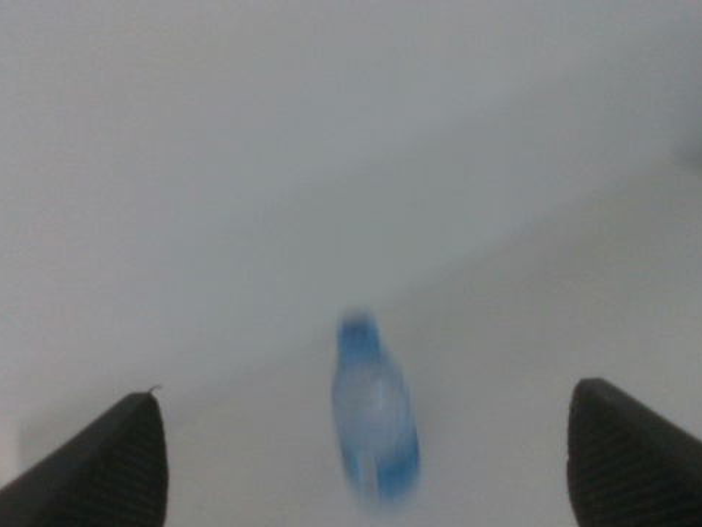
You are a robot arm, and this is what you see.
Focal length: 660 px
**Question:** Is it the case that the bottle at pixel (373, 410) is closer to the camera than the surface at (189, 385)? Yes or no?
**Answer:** yes

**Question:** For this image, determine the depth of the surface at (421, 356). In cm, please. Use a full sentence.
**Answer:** The z-distance from the camera to the surface at (421, 356) is 68 cm.

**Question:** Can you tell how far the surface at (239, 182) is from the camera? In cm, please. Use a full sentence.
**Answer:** From where the picture was taken, the surface at (239, 182) is about 59 cm away.

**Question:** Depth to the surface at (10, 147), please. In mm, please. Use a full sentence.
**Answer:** The distance from the camera to the surface at (10, 147) is 483 mm.

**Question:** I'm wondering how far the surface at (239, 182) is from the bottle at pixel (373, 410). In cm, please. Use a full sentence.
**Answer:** The segment joining the bottle at pixel (373, 410) and the surface at (239, 182) has a length of 24 cm.

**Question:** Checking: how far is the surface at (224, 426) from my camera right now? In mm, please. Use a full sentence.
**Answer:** Relative to the camera, the surface at (224, 426) sits at a depth of 658 mm.

